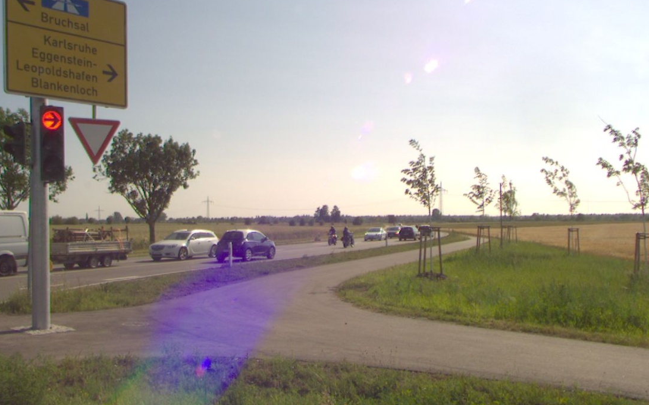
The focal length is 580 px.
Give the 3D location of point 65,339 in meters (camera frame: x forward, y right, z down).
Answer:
(8.29, -3.84, 1.94)

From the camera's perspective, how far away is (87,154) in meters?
9.74

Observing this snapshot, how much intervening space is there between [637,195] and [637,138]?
6.53 feet

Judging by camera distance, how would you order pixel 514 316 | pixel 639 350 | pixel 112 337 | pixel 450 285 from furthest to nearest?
pixel 450 285
pixel 514 316
pixel 639 350
pixel 112 337

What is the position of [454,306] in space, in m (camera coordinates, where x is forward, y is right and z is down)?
(12.65, 2.75, 2.15)

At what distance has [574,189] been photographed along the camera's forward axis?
3806 centimetres

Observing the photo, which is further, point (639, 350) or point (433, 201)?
point (433, 201)

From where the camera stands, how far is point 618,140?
23.1 m

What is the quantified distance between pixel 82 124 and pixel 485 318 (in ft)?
27.2

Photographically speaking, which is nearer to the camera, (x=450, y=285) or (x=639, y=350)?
(x=639, y=350)

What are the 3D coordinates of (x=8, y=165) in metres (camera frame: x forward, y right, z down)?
(37.40, -20.98, -2.36)

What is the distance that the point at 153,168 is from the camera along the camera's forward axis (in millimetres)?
47972

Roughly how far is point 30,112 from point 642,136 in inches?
1316

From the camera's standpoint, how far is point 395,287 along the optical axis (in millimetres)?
15781

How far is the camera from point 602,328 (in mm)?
10829

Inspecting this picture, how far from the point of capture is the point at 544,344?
949cm

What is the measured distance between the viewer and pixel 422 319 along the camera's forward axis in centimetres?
1190

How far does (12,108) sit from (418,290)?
31.4 metres

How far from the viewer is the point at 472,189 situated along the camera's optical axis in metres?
33.6

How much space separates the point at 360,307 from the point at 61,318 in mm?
6529

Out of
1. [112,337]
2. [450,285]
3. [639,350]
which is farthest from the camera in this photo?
[450,285]

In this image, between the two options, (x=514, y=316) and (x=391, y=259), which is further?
(x=391, y=259)

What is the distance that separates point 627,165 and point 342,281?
1127 cm
